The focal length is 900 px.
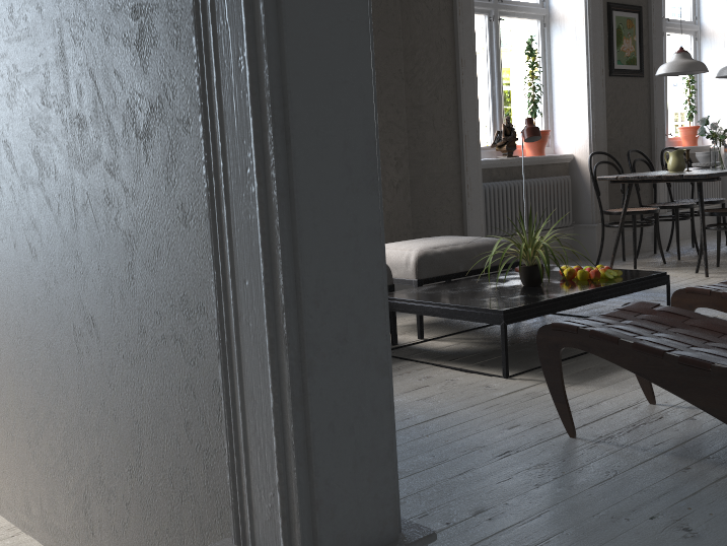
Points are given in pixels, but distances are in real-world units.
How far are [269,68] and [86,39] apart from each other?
0.67 metres

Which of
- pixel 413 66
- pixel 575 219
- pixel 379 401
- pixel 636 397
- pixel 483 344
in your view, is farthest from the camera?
pixel 575 219

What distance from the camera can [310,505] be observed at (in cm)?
143

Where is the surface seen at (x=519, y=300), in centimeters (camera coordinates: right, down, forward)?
(69, 12, 397)

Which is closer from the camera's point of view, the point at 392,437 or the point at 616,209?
the point at 392,437

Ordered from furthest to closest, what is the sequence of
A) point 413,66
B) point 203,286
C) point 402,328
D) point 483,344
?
point 413,66 > point 402,328 > point 483,344 > point 203,286

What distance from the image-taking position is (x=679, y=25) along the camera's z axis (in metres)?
8.87

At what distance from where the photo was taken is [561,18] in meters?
7.43

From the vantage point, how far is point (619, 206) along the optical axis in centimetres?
772

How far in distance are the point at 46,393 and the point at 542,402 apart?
1.88 meters

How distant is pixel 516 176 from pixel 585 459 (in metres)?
4.62

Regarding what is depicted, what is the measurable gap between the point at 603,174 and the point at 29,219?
239 inches

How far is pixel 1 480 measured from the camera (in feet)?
8.47

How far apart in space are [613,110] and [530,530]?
596 centimetres

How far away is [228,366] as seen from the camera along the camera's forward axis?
151cm

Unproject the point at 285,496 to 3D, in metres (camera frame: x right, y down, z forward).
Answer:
(-0.12, 0.35, 1.43)

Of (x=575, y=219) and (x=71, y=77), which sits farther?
(x=575, y=219)

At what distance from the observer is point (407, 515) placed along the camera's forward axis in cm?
242

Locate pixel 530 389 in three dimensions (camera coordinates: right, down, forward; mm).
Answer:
(673, 466, 3596)

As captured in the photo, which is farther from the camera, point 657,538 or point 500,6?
point 500,6

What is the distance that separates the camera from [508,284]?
4.47 metres

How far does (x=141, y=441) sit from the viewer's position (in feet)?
6.10

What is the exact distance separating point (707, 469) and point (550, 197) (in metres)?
5.01
